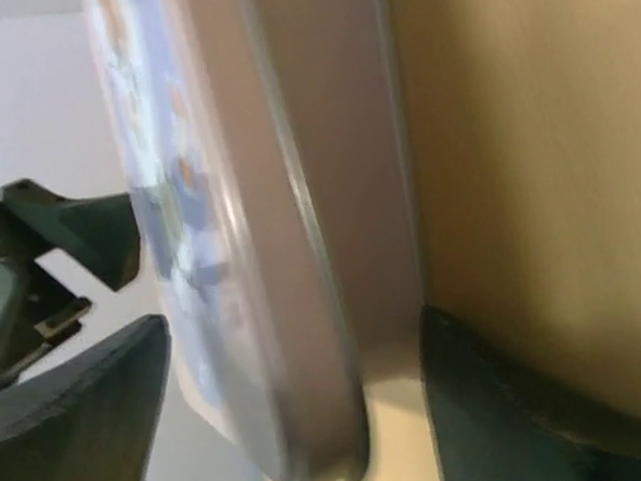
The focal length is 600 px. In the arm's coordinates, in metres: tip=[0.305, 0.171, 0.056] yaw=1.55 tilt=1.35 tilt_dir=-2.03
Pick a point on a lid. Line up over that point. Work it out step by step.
Lid: pixel (222, 201)
Where the gripper would land: (293, 325)
Offset right in the picture ≈ 0.028 m (as if seen from straight overhead; perspective puts the point's pixel left of the landing spot)
Offset up in the picture ≈ 0.046 m
Picture right, in the arm's axes = (cos(yaw), sin(yaw)) = (cos(1.55), sin(1.55)) = (0.021, 1.000)
Picture up, in the arm's axes = (-sin(yaw), cos(yaw)) = (-1.000, 0.021)
Move = offset right × picture right + offset up × picture up = 0.028 × (0.021, 1.000) + 0.046 × (-1.000, 0.021) = (-0.045, 0.029) m
New position = tip + move = (0.305, 0.171) + (-0.045, 0.029) = (0.260, 0.200) m
Length of the move = √((-0.045)² + 0.029²) = 0.054 m
Lined up to begin with (within 0.02 m)? 0.054 ≥ 0.02, so no
